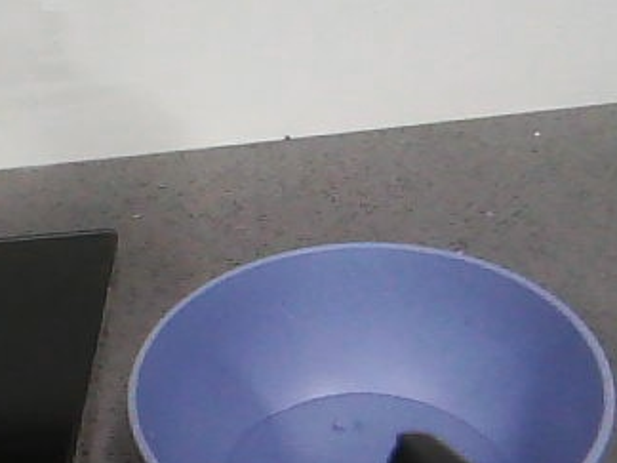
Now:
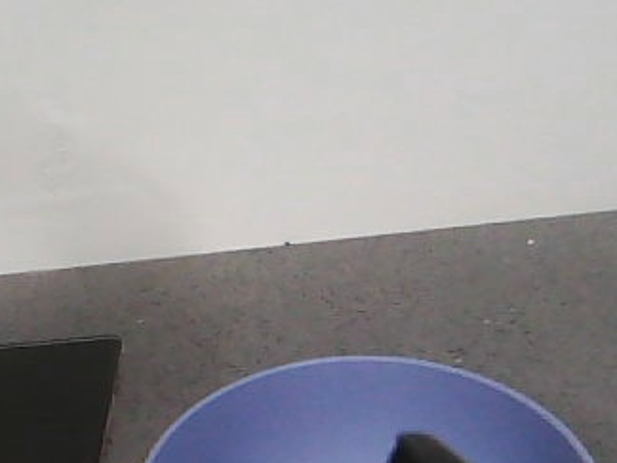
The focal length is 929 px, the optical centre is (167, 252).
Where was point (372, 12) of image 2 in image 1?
out of view
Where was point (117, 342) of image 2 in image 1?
[113, 235]
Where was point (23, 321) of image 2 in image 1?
[18, 215]
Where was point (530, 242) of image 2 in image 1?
[536, 135]
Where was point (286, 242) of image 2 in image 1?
[286, 137]
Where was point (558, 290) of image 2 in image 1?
[563, 182]
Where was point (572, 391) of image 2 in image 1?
[574, 282]
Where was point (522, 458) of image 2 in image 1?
[525, 343]
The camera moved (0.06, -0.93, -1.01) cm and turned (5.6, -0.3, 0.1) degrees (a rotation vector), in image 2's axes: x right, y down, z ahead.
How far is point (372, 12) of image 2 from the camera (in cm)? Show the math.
Match in image 1: out of view, so can't triangulate
Estimated depth ≈ 55.3 cm
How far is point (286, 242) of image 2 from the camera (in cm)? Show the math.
Match in image 1: (286, 137)
Lens distortion: small
Without the rotation = (286, 137) rotated by (-5.6, 0.3, -0.1) degrees = (290, 228)
Disparity in y = 228 − 242 = -14 px
Pixels from centre = 228 − 252 = -24 px
Depth = (focal length × move down − pixels from centre × move ahead) / disparity = (929 × (-0.93) − (-24) × (-1.01)) / (-14) = (-863.97 − 24.24) / (-14) = -888.21 / (-14) = 63.4 cm
